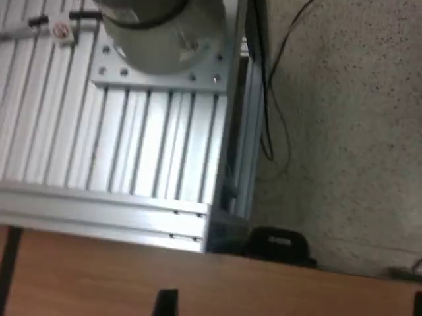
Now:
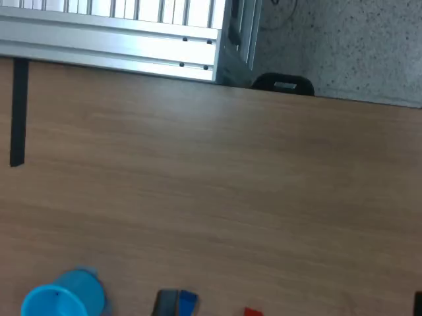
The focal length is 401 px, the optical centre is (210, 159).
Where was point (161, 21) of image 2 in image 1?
[154, 195]
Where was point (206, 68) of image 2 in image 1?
[194, 239]
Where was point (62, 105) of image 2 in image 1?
[52, 271]
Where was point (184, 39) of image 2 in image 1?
[176, 212]
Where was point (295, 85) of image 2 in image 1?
[289, 241]
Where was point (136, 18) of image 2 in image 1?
[131, 192]
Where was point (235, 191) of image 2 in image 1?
out of view
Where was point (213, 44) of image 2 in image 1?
[203, 218]
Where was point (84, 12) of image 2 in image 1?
[83, 187]
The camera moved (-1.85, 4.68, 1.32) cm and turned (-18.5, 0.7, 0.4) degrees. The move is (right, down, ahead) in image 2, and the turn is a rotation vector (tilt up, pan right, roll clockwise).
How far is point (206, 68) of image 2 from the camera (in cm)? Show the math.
Same point in image 1: (194, 239)
Lens distortion: small
Without the rotation = (194, 239) rotated by (18.5, -0.7, -0.4) degrees = (189, 108)
Disparity in y = 108 - 68 = 40 px
Pixels from centre = 108 - 159 = -51 px
Depth = (focal length × move down - pixels from centre × move ahead) / disparity = (401 × 4.68 - (-51) × 1.32) / 40 = (1876.68 - (-67.32)) / 40 = 1944 / 40 = 48.6 cm
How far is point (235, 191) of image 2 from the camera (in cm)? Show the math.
Same point in image 1: out of view, so can't triangulate
Depth by eye ≈ 55.7 cm
